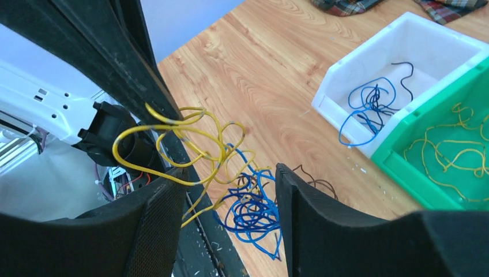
### What's the remaining forward stroke to the green plastic bin @ column 467, row 92?
[a] 2 inches
[b] 10 inches
[c] 4 inches
[d] 6 inches
d

### Does the green plastic bin @ column 467, row 92 lie left or right of the jaws?
[a] left
[b] right
b

### Along the gripper's pointing direction, how far is the fingertip plane from the white plastic bin @ column 442, row 52?
[a] 4 inches
[b] 9 inches
b

### Is the white plastic bin @ column 442, row 52 right of the gripper or left of it?
[a] right
[b] left
a

